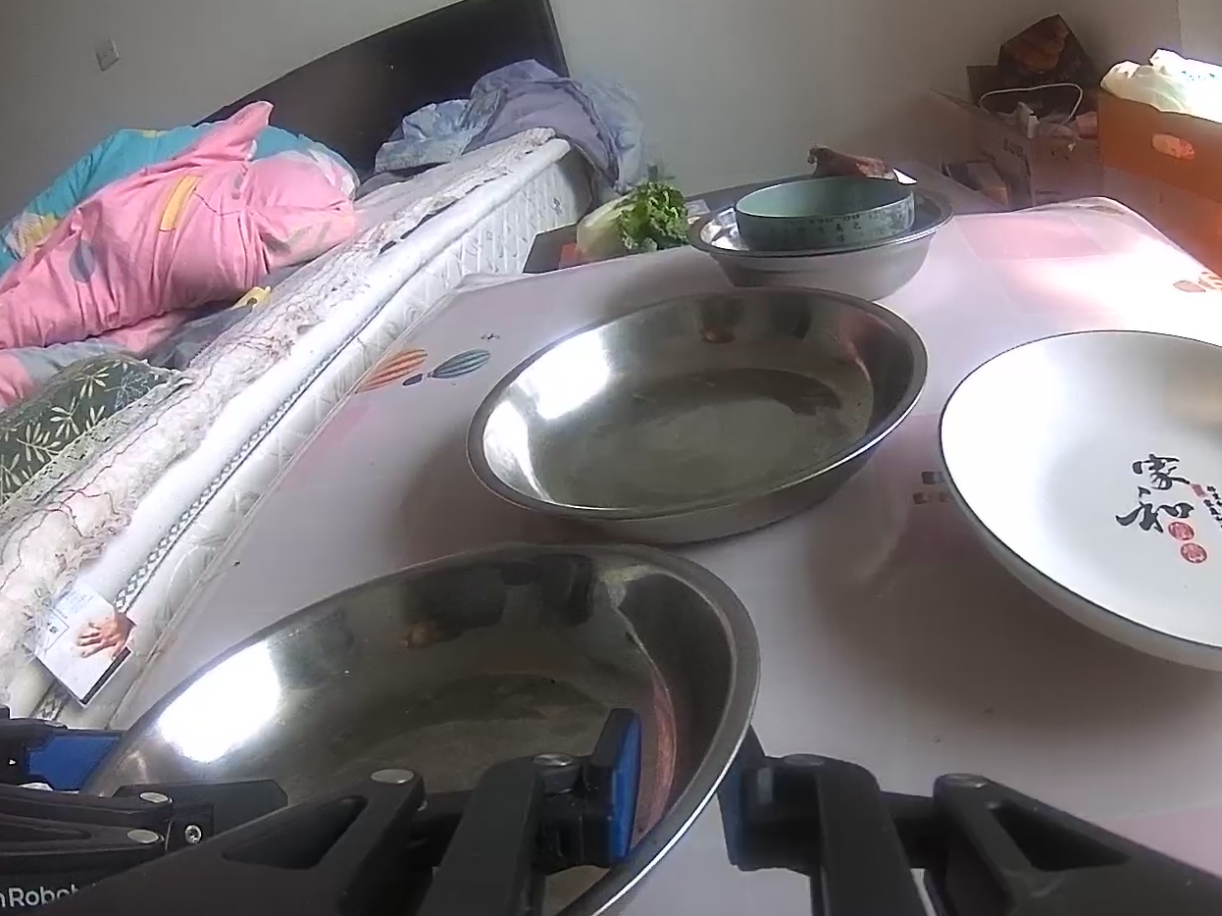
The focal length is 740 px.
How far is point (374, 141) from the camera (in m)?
1.633
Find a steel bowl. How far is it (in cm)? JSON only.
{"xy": [707, 414], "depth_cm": 33.7}
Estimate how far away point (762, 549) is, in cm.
26.3
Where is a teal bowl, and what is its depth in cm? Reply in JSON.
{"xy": [810, 228], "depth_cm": 38.4}
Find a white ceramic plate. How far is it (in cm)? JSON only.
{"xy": [1187, 497], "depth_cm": 22.0}
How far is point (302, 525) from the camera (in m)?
0.359
